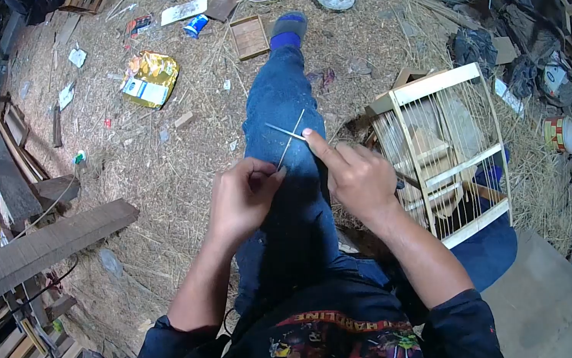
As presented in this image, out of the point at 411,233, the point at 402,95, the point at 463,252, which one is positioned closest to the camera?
the point at 411,233

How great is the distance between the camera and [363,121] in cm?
72.2

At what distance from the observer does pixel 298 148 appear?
343 millimetres

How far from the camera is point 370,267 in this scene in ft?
1.63

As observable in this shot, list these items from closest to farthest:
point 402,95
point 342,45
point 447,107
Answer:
1. point 402,95
2. point 447,107
3. point 342,45

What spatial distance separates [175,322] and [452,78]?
61.7cm

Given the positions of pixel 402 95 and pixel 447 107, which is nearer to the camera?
pixel 402 95

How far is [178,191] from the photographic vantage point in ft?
2.79

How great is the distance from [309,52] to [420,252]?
726 mm

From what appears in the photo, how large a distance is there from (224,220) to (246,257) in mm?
181

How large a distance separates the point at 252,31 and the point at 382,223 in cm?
77.9

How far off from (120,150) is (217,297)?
87.8 cm

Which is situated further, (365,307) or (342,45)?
(342,45)

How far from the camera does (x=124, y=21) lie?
0.77m

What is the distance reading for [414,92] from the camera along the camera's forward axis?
32.4cm

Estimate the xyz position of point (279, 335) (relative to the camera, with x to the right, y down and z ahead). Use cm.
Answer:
(-0.7, 20.1, 25.6)

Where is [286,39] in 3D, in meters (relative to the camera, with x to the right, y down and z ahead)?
(0.003, -0.430, 0.636)

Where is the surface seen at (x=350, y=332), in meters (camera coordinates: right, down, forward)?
(0.091, 0.212, 0.270)

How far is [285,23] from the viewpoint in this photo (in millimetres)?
678

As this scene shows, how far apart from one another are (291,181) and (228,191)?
10.4 cm

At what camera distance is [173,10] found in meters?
0.73

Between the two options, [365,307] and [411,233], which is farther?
[365,307]

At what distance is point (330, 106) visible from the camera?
78.0 cm
